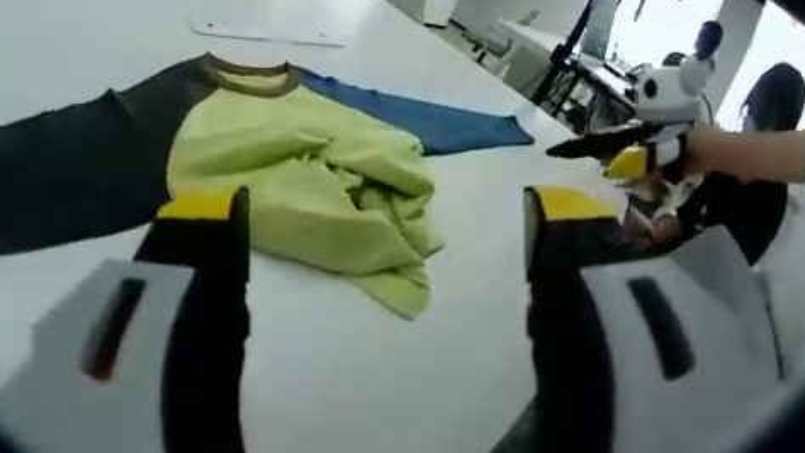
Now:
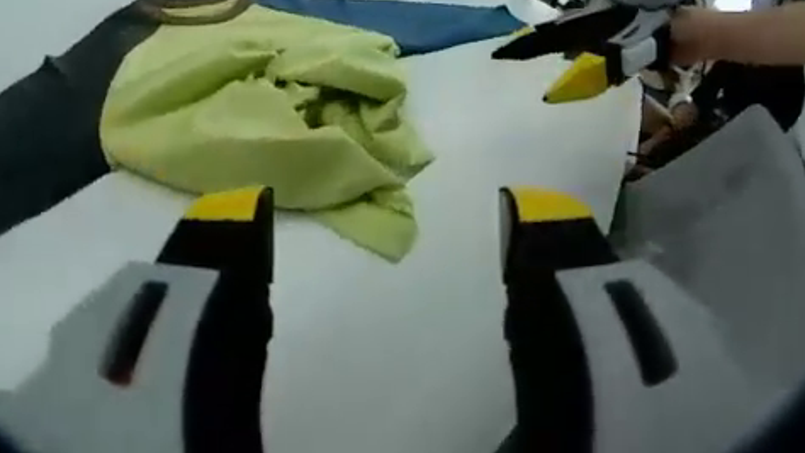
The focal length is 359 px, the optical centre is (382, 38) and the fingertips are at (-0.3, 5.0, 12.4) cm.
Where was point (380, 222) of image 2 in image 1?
[401, 289]
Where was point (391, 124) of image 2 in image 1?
[417, 214]
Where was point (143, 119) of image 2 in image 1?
[209, 175]
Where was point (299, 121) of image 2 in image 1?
[348, 202]
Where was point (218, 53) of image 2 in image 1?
[283, 133]
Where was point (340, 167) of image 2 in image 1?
[377, 244]
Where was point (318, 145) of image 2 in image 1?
[362, 224]
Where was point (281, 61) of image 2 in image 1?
[331, 148]
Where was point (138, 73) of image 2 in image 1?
[204, 132]
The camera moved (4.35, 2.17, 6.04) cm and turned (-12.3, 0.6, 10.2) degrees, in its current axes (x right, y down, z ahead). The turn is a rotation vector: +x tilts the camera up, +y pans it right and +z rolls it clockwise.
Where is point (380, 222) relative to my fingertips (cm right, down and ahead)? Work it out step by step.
Same point in image 1: (401, 289)
Lens distortion: too large to triangulate
Estimated depth ≈ 20.6 cm
Right of the camera ≈ -0.1 cm
Down from the camera ≈ 11.6 cm
From the fingertips = (right, down, depth) - fingertips = (-0.1, 11.6, 20.6) - (-0.3, 5.0, 12.4) = (0.2, 6.6, 8.2) cm
Would the fingertips close on that exact spot? no
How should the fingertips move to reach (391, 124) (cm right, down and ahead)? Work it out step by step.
Same point in image 1: (417, 214)
Lens distortion: too large to triangulate
Estimated depth ≈ 26.1 cm
Right of the camera ≈ 0.7 cm
Down from the camera ≈ 6.4 cm
From the fingertips = (right, down, depth) - fingertips = (0.7, 6.4, 26.1) - (-0.3, 5.0, 12.4) = (1.0, 1.4, 13.7) cm
Would the fingertips close on that exact spot? no
